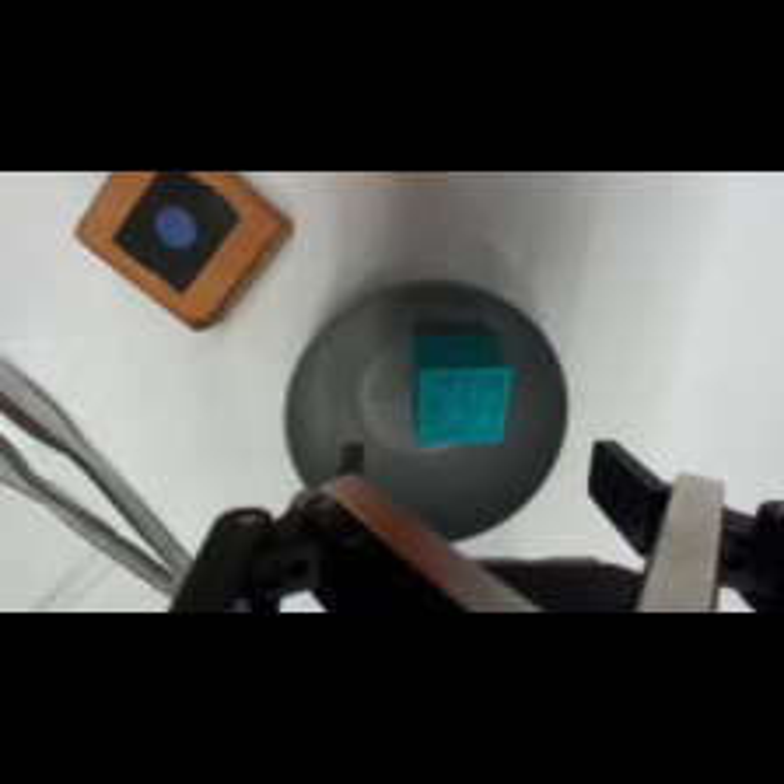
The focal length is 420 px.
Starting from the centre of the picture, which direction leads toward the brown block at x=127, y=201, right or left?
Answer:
left
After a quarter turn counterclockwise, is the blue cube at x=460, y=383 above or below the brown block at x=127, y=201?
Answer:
above
